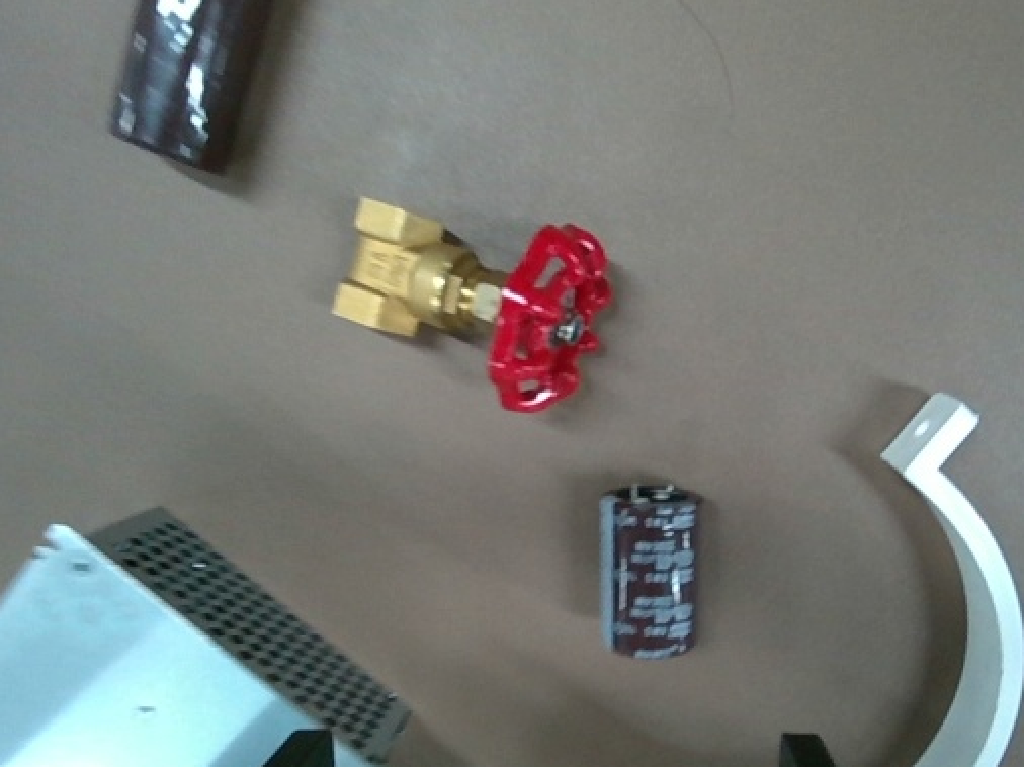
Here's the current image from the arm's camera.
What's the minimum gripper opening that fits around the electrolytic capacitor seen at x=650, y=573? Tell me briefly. 1.1 inches
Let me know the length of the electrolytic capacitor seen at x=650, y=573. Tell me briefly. Approximately 2.0 inches.
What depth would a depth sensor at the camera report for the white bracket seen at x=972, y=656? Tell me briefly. It's about 9.8 inches away.
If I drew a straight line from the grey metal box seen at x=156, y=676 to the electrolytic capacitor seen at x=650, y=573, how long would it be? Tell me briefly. Estimated: 5.8 inches.
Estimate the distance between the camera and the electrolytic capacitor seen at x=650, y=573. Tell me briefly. Roughly 8.9 inches.
